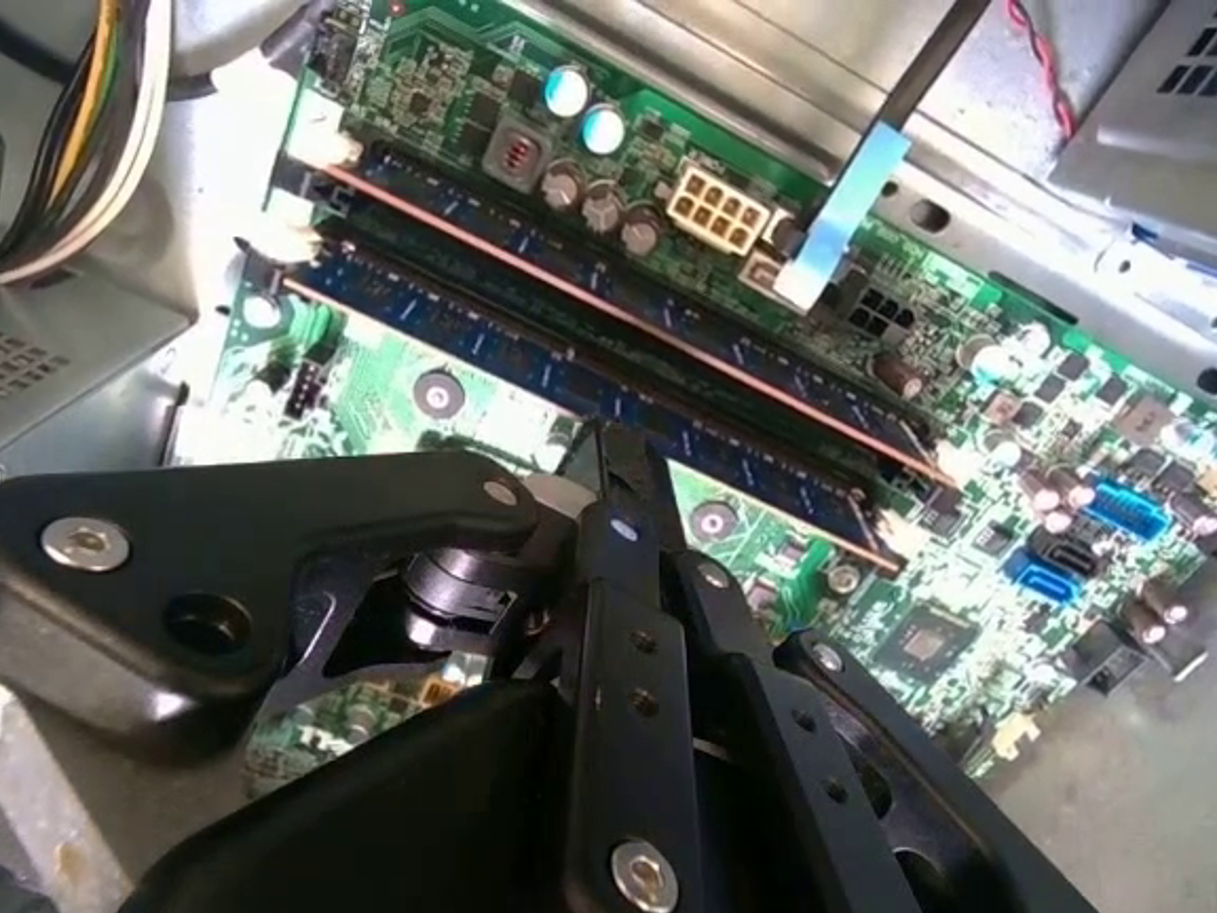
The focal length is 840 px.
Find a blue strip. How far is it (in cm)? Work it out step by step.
Position in the image: (810, 273)
Edges: (790, 301), (895, 132)
Span in pixels = √((895 − 790)² + (301 − 132)²) = 199 px
Physical span ≈ 3.6 cm
Depth = focal length × physical span ÷ span in pixels = 840 × 3.6 ÷ 199 = 15.2 cm
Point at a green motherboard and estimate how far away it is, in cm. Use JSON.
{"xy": [1010, 571], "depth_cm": 21.8}
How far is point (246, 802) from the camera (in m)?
0.066
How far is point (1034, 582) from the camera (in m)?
0.213
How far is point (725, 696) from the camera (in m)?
0.097
